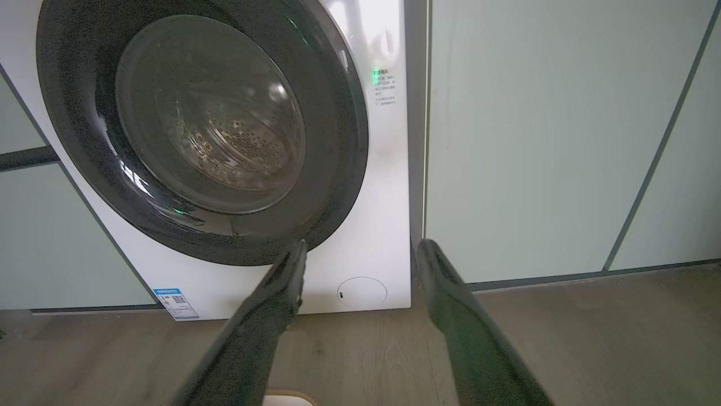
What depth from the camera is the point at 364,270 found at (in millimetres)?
589

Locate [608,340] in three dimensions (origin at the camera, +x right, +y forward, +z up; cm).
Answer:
(51.4, 54.8, -28.6)

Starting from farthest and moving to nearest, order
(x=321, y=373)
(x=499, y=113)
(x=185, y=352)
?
(x=185, y=352)
(x=321, y=373)
(x=499, y=113)

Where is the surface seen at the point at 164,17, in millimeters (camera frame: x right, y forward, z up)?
(-258, 356, 244)

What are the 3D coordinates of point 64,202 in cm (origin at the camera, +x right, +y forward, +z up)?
(-58.5, 52.8, -0.2)

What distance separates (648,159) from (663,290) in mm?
378

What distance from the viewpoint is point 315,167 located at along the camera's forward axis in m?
0.443

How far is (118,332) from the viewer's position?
723 millimetres

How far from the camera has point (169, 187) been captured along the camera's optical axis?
1.627 ft

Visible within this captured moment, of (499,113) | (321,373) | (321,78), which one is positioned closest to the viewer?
(321,78)

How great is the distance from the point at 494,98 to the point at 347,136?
0.784 ft

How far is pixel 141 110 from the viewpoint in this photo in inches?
17.02

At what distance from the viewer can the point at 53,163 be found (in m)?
0.484

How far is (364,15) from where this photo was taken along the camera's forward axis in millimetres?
368

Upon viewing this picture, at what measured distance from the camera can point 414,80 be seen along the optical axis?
41.8 centimetres

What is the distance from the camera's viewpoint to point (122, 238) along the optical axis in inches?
21.89

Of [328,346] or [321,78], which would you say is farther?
[328,346]

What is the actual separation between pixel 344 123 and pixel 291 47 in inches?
4.73

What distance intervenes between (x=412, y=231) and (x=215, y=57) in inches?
17.37

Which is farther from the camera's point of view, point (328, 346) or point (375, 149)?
point (328, 346)

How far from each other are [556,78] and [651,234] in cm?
42.8

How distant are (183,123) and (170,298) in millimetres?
438

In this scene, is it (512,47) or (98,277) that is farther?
(98,277)
